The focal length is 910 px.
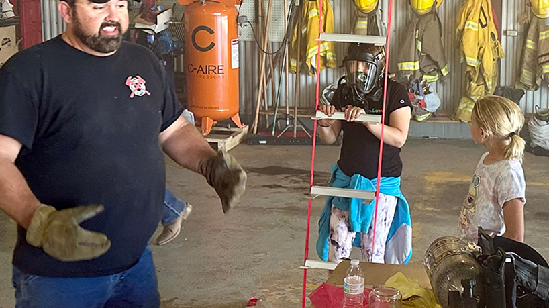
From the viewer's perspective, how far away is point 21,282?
3258 millimetres

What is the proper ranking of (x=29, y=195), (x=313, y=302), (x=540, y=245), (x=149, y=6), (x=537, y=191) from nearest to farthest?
(x=29, y=195) < (x=313, y=302) < (x=540, y=245) < (x=537, y=191) < (x=149, y=6)

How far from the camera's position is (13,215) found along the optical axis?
3.01 meters

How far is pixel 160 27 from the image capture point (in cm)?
1098

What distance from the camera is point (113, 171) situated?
3265mm

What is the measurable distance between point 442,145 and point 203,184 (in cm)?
334

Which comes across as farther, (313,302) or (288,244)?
(288,244)

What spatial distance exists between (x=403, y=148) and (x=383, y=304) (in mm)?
7515

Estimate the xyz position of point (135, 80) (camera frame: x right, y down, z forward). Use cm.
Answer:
(-51, -27, 337)

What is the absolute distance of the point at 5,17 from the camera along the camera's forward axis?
34.8 ft

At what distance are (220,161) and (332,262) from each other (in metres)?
1.70

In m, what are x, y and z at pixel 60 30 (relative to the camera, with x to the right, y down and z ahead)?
(-2.92, -1.69, 12.71)

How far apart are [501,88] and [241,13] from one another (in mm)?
3525

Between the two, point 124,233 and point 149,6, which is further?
point 149,6

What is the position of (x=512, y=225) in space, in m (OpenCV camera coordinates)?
(1.08, 0.33, 4.07)

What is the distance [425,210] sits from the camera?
321 inches

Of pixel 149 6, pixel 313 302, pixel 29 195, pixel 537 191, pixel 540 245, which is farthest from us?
pixel 149 6

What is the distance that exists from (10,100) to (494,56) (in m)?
8.91

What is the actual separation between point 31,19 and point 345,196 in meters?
8.02

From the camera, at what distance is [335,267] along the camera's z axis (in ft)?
14.0

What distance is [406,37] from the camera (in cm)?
1136

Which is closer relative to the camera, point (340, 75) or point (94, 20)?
point (94, 20)

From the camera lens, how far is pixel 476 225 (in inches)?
167
